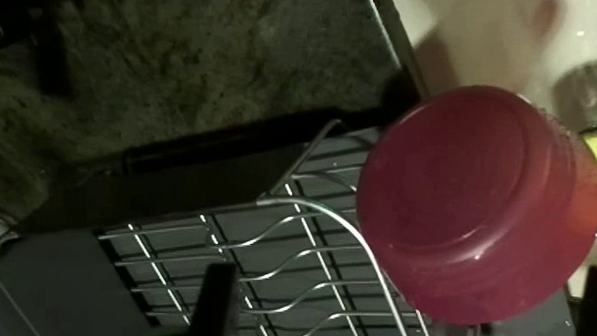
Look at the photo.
Question: How far is the pink bowl at (480, 204) from where the picture was taken? Report lengths in m. No need to be exact. Format: JSON
Answer: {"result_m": 0.28}

Question: Tell me how far into the scene the spot at (363, 266) sits, measured from the camera. Report lengths in m. No need to be exact. Format: JSON
Answer: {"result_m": 0.46}

Question: Could you work out the distance between the spot at (363, 266) and the pink bowl at (480, 204)? Report lengths in m. No need to be exact. Format: JSON
Answer: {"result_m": 0.20}

Question: What depth does the camera see the spot at (252, 272) at? Report lengths in m. No need to be exact. Format: JSON
Answer: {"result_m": 0.52}

Question: Would the spot at (335, 273) be more than 1 m from the camera in this shot? Format: JSON
Answer: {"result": false}

Question: How far is it from the spot at (228, 12) over to the spot at (131, 3)? Report lengths in m. No need to be exact. Format: JSON
Answer: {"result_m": 0.08}

Question: What is the Euclidean distance between the spot at (295, 51) and the spot at (252, 272)? Report lengths in m. No need to be exact. Format: JSON
Answer: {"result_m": 0.18}

